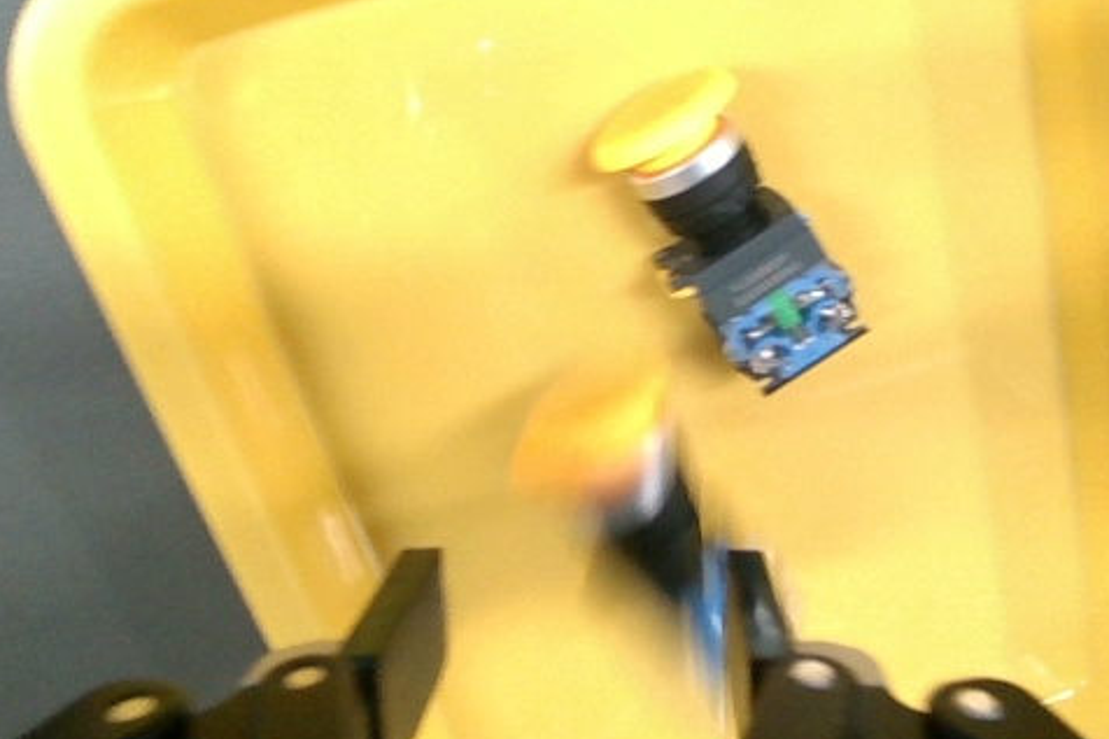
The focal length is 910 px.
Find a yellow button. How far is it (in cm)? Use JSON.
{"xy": [665, 124], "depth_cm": 22.5}
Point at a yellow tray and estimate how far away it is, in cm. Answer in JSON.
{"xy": [313, 103], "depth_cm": 22.7}
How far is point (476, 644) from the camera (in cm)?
28.3
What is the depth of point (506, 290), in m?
0.25
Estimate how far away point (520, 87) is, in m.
0.23
